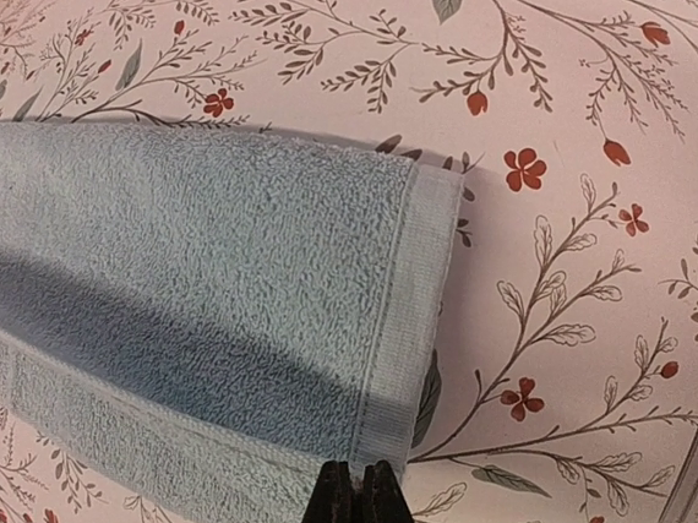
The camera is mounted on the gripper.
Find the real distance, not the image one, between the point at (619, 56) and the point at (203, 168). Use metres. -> around 0.180 m
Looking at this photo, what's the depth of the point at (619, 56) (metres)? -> around 0.136 m
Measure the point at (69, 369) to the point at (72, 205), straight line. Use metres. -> around 0.078 m
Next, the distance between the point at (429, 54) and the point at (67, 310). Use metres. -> around 0.193 m
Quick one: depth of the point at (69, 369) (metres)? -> around 0.156 m
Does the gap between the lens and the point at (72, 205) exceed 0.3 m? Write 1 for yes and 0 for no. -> 0
